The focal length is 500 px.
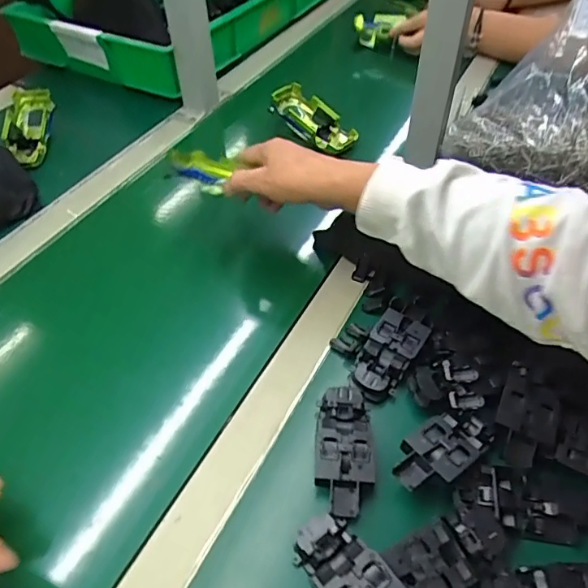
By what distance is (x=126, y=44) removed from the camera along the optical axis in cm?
76.0

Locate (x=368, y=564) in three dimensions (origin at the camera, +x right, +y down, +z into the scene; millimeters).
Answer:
(47, 173, 321)

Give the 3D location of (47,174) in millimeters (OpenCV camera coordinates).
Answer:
(-340, -165, 694)

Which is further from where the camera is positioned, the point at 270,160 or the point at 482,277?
the point at 270,160

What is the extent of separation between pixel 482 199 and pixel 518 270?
6.0 cm

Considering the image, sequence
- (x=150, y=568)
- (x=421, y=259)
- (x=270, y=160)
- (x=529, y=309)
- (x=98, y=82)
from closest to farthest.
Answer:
(x=150, y=568)
(x=529, y=309)
(x=421, y=259)
(x=270, y=160)
(x=98, y=82)

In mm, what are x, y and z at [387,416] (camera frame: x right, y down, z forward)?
(79, 103, 423)

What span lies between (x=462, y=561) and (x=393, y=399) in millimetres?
136

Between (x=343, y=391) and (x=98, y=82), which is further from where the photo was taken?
(x=98, y=82)

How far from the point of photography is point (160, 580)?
340 millimetres

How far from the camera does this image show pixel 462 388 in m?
0.401

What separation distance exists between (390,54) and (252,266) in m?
0.597

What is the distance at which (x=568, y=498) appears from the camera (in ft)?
1.172

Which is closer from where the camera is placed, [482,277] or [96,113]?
[482,277]

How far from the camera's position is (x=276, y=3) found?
0.923 metres

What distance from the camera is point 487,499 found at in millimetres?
359

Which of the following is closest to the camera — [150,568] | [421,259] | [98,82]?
[150,568]

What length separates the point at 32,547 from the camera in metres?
0.403

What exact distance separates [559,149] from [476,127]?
0.327 feet

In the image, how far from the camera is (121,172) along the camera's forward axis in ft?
2.215

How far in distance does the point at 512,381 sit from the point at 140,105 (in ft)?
2.340

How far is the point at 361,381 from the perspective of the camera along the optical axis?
419 mm

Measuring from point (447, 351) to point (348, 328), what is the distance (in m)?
0.092
